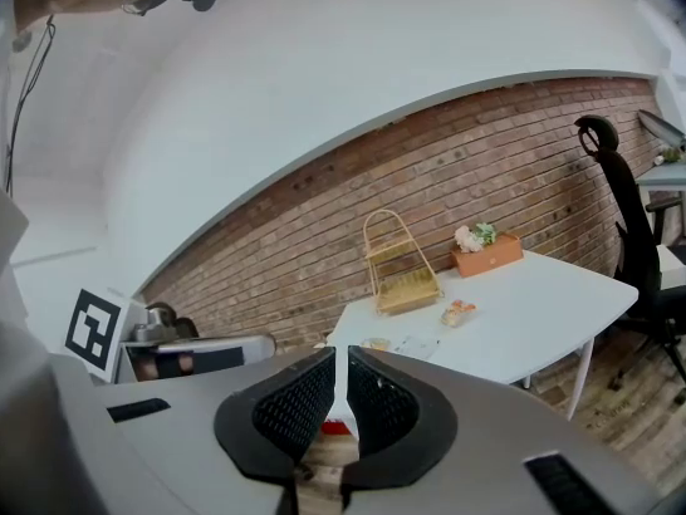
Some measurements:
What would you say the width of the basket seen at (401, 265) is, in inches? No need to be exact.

Just about 10 inches.

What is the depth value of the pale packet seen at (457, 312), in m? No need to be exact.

Roughly 0.40 metres from the viewpoint.

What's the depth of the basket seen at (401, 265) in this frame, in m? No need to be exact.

Around 0.82 metres.

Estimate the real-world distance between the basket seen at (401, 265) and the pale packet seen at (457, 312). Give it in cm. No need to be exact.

approx 43 centimetres

